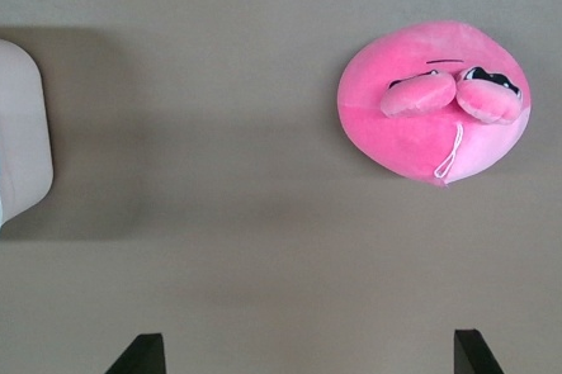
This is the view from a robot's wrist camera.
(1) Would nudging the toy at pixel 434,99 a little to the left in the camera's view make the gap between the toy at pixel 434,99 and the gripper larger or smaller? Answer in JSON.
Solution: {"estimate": "smaller"}
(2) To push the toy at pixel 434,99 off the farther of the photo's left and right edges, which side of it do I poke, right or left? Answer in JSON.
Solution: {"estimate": "right"}
